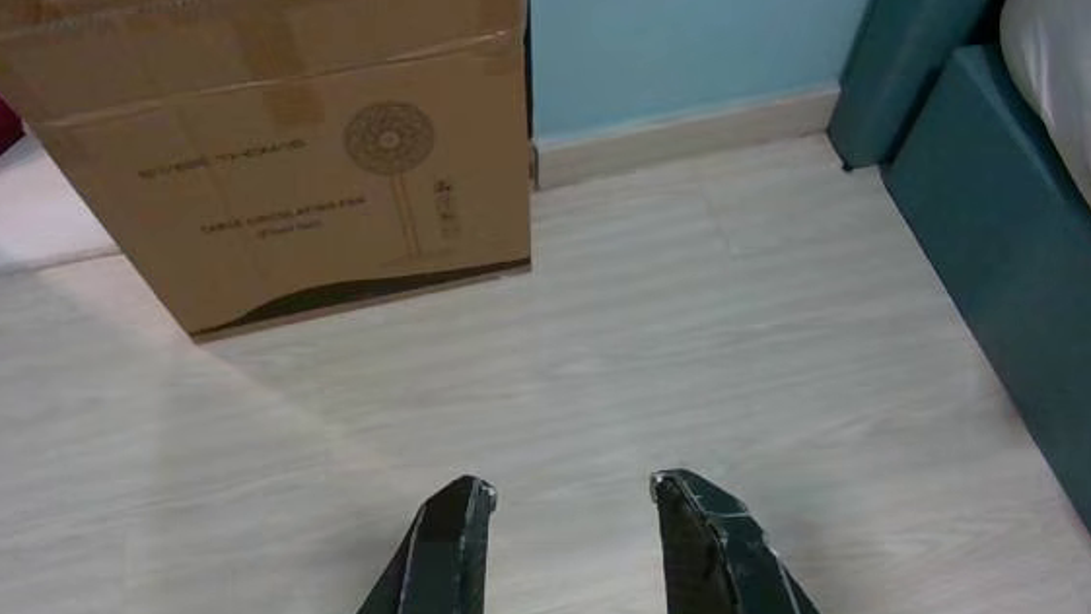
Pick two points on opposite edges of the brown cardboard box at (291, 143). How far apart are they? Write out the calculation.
True size ≈ 42.1 cm
Endpoints: (43, 143), (526, 143)
Size in the image = 526 - 43 = 483 px
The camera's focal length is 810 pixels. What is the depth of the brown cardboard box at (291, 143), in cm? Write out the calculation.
Distance = focal length · true size / size in the image = 810 · 42.1 / 483 = 70.6 cm
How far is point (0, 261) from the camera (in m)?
1.003
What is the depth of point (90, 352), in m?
0.955
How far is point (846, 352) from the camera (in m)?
0.932
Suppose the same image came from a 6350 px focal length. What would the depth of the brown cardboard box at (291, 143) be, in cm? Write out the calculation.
Distance = focal length · true size / size in the image = 6350 · 42.1 / 483 = 553.5 cm
